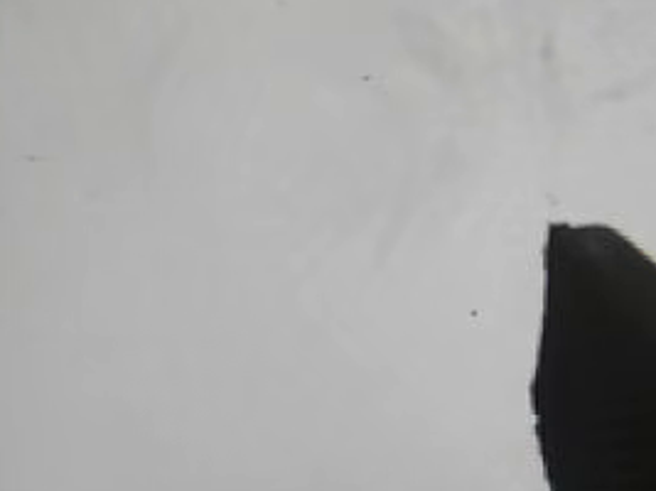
Using depth, how far is the spot at pixel (578, 1) from the spot at pixel (455, 462)? 5.6 inches
Compute the depth of the spot at pixel (180, 114) in camera coordinates. 13.9 inches
Quick check: how far is the spot at pixel (229, 87) from the spot at pixel (531, 62)? 3.4 inches
How far back from the lens is the spot at pixel (561, 217)? 13.1 inches
Depth reading at the spot at pixel (394, 185)? 13.5 inches
In terms of distance to the camera, which is greater: the spot at pixel (455, 462) or the spot at pixel (531, 62)? The spot at pixel (455, 462)
